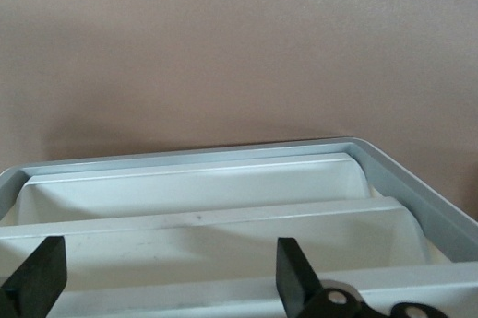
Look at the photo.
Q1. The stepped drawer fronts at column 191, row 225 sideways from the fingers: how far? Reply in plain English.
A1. Relative to the jaws, the side-to-side position of the stepped drawer fronts at column 191, row 225 is 0.3 inches right.

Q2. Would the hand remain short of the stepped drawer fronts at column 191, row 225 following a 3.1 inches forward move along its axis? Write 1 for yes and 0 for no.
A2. 0

